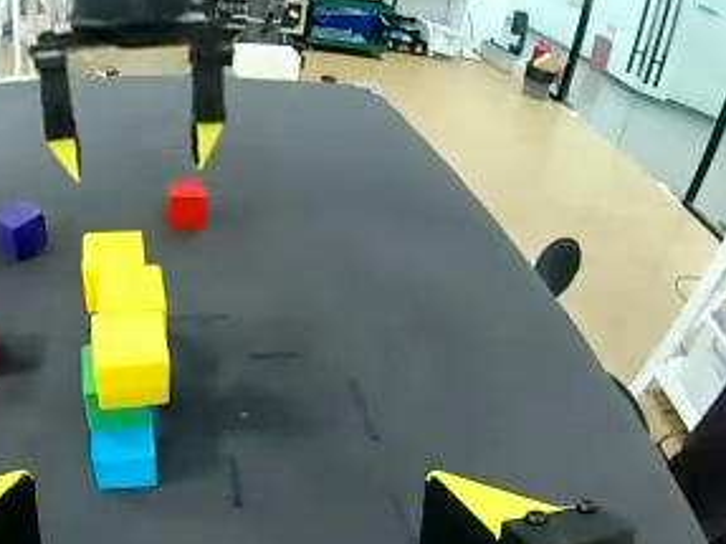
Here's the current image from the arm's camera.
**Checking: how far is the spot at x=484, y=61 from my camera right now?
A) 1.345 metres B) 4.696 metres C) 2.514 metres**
B

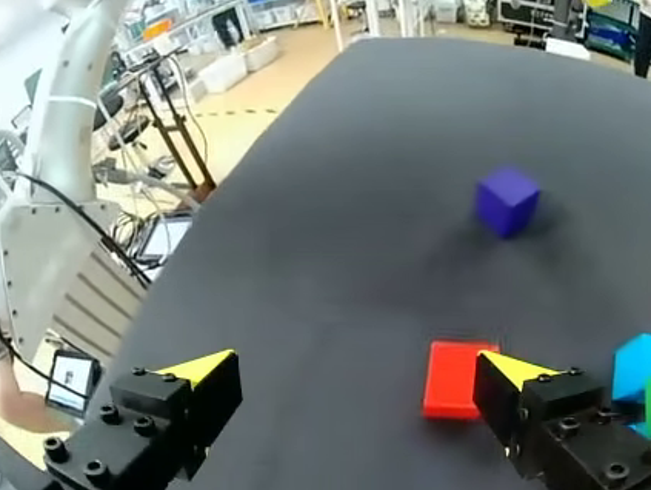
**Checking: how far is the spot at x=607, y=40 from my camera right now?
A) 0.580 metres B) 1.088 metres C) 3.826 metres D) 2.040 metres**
D

